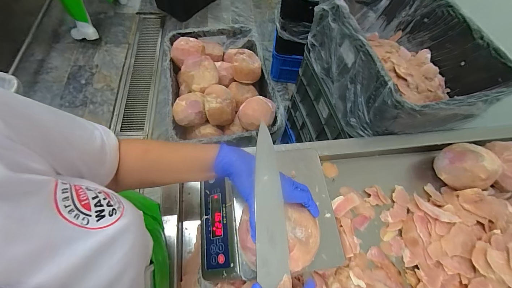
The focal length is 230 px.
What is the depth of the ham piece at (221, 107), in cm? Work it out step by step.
Opposite edges: (219, 84), (219, 126)
True size ≈ 13.5 cm
Size in the image = 126 - 84 = 42 px
Distance = focal length * true size / size in the image = 230 * 13.5 / 42 = 73.9 cm
